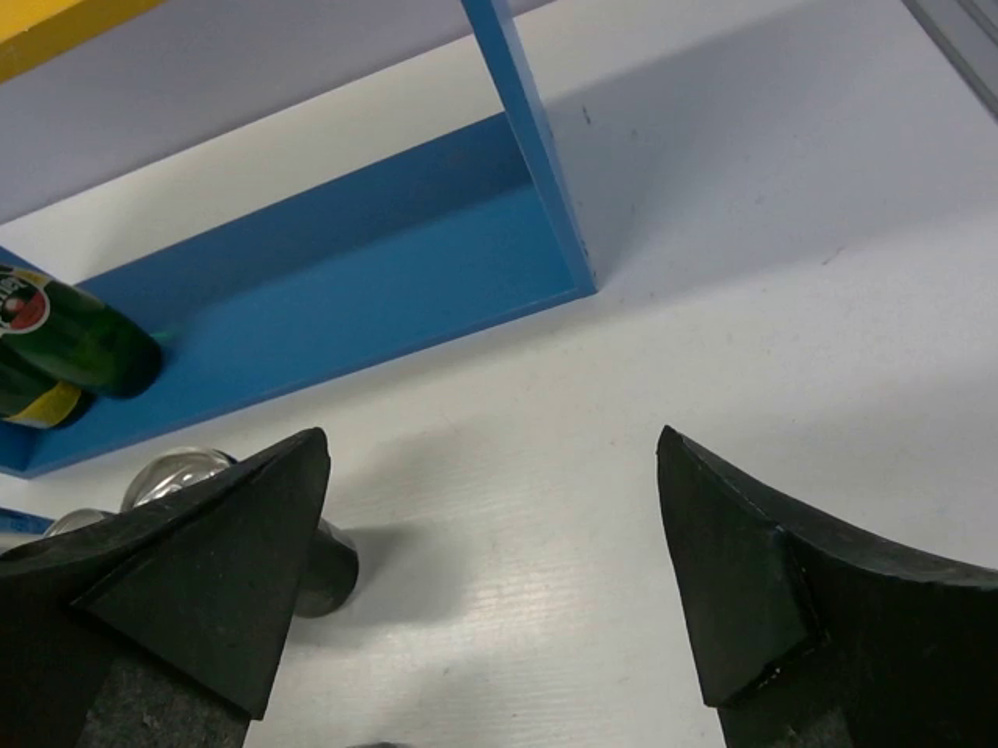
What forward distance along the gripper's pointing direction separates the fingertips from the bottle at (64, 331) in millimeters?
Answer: 219 millimetres
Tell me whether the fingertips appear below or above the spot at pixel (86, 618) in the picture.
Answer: Above
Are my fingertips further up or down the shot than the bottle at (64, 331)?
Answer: Down
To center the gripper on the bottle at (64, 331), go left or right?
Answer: Left
